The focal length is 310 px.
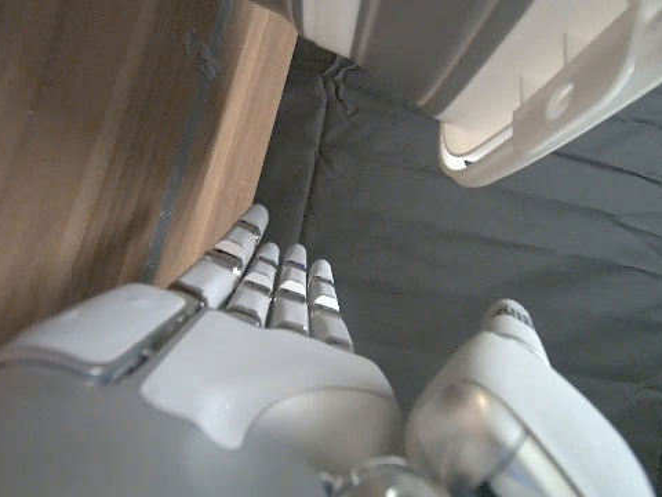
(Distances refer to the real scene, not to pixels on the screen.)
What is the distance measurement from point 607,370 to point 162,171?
0.755 metres

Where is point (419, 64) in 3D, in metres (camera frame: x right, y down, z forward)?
(0.039, -0.075, 0.138)

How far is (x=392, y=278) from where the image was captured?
52.0cm

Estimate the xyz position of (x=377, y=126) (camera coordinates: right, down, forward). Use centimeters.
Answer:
(7.9, -19.3, 53.2)

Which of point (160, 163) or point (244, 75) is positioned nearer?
point (160, 163)

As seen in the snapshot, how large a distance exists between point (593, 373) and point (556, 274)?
0.182 meters

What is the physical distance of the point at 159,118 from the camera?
0.195 meters

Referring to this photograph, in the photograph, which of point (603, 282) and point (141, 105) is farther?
point (603, 282)

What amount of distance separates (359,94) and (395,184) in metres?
0.154

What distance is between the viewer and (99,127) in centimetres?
14.9

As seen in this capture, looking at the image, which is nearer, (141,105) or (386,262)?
(141,105)

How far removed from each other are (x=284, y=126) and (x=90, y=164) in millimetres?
398

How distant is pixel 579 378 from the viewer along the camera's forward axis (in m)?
0.548

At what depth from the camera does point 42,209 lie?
0.421ft

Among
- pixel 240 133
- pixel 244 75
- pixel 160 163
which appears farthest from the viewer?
pixel 240 133

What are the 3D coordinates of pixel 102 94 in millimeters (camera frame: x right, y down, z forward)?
(-107, -67, 146)

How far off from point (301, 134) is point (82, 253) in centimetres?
41.0

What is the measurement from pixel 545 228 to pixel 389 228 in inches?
11.40

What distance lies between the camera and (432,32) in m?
0.122

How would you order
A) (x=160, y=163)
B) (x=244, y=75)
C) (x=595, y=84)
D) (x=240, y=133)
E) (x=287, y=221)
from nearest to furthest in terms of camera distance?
1. (x=595, y=84)
2. (x=160, y=163)
3. (x=244, y=75)
4. (x=240, y=133)
5. (x=287, y=221)

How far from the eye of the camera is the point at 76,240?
150 millimetres

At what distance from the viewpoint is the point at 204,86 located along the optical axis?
245 millimetres

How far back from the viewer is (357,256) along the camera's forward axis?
0.516 meters
